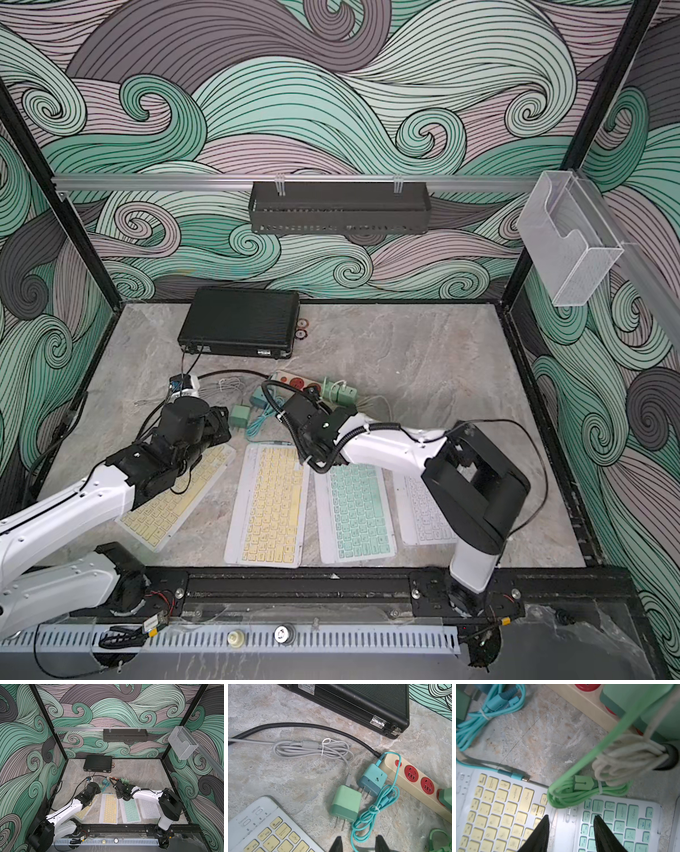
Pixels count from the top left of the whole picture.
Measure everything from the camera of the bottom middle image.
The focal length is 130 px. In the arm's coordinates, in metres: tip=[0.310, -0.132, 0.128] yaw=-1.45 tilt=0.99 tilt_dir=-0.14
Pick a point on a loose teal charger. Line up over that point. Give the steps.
Loose teal charger: pixel (373, 779)
Going straight down, the gripper lands at: (330, 838)
Gap right in the image ≈ 0.066 m
Gap up in the image ≈ 0.091 m
Image right, in the arm's axes = (cos(yaw), sin(yaw)) = (cos(-1.45), sin(-1.45)) = (0.121, -0.993)
Image up, in the arm's axes = (-sin(yaw), cos(yaw)) = (0.993, 0.121)
Move = gap right × image right + gap up × image up = 0.066 × (0.121, -0.993) + 0.091 × (0.993, 0.121) = (0.098, -0.055) m
Target = tip + move = (0.310, -0.132) + (0.098, -0.055) = (0.408, -0.187) m
Length of the move = √(0.098² + (-0.055)²) = 0.112 m
Lined up already (within 0.02 m)? 0.112 ≥ 0.02, so no
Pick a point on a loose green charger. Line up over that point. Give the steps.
Loose green charger: pixel (347, 807)
Going straight down, the gripper lands at: (330, 838)
Gap right in the image ≈ 0.017 m
Gap up in the image ≈ 0.040 m
Image right, in the arm's axes = (cos(yaw), sin(yaw)) = (cos(-1.45), sin(-1.45)) = (0.121, -0.993)
Image up, in the arm's axes = (-sin(yaw), cos(yaw)) = (0.993, 0.121)
Move = gap right × image right + gap up × image up = 0.017 × (0.121, -0.993) + 0.040 × (0.993, 0.121) = (0.042, -0.012) m
Target = tip + move = (0.310, -0.132) + (0.042, -0.012) = (0.352, -0.144) m
Length of the move = √(0.042² + (-0.012)²) = 0.044 m
Lined up already (within 0.02 m)? 0.044 ≥ 0.02, so no
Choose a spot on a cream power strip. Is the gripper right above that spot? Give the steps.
Cream power strip: pixel (415, 784)
Going straight down, the gripper lands at: (330, 838)
Gap right in the image ≈ 0.166 m
Gap up in the image ≈ 0.093 m
Image right, in the arm's axes = (cos(yaw), sin(yaw)) = (cos(-1.45), sin(-1.45)) = (0.121, -0.993)
Image up, in the arm's axes = (-sin(yaw), cos(yaw)) = (0.993, 0.121)
Move = gap right × image right + gap up × image up = 0.166 × (0.121, -0.993) + 0.093 × (0.993, 0.121) = (0.112, -0.154) m
Target = tip + move = (0.310, -0.132) + (0.112, -0.154) = (0.422, -0.286) m
Length of the move = √(0.112² + (-0.154)²) = 0.190 m
Lined up (within 0.02 m)? 0.190 ≥ 0.02, so no
